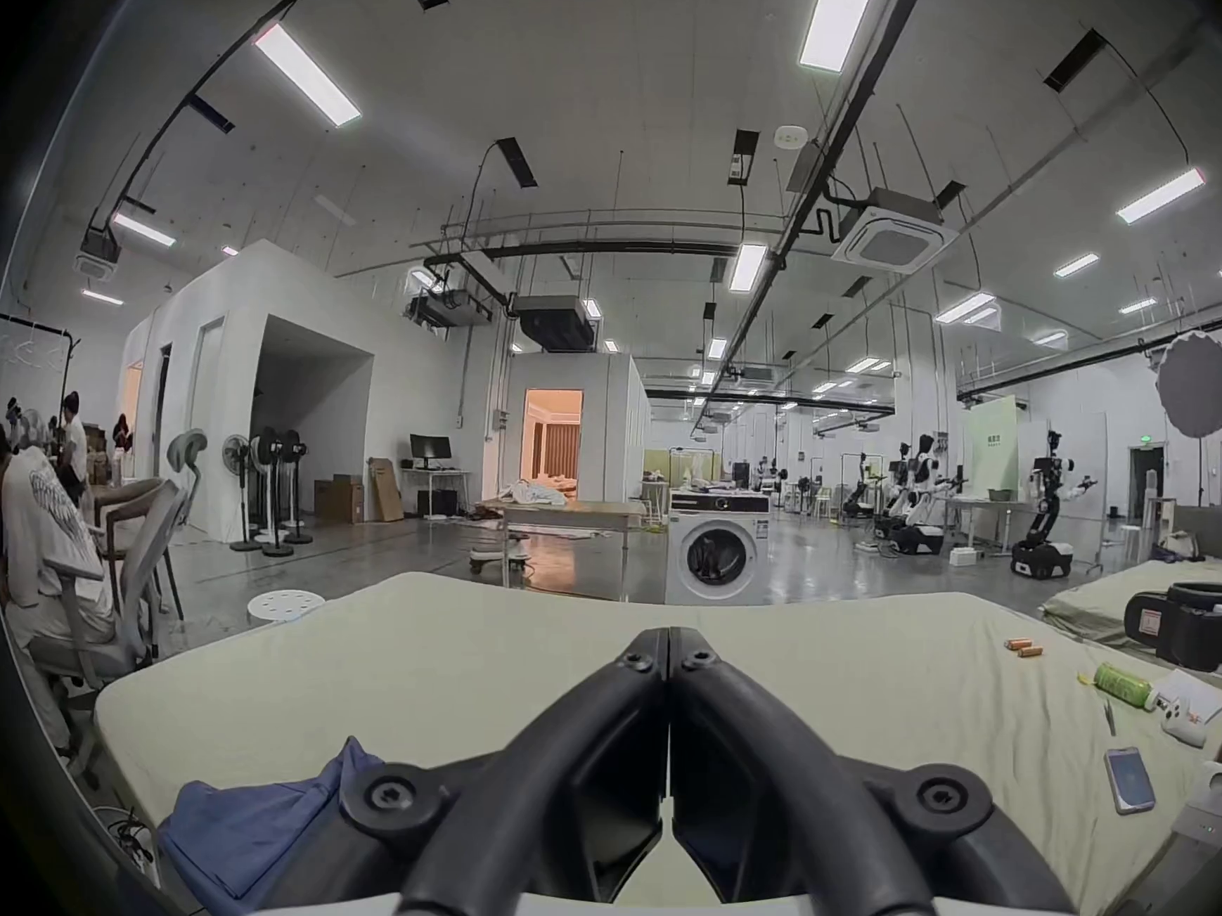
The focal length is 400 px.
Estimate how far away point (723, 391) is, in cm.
924.0
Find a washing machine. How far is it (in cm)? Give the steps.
Position in the image: (717, 531)
Edges: (668, 545), (767, 550)
Size in pixels = sqrt((767 - 668)^2 + (550 - 545)^2) = 99 px
True size ≈ 59.4 cm
Depth = focal length * true size / size in pixels = 400 * 59.4 / 99 = 240.0 cm
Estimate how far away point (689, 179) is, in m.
5.13
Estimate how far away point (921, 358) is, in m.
6.55
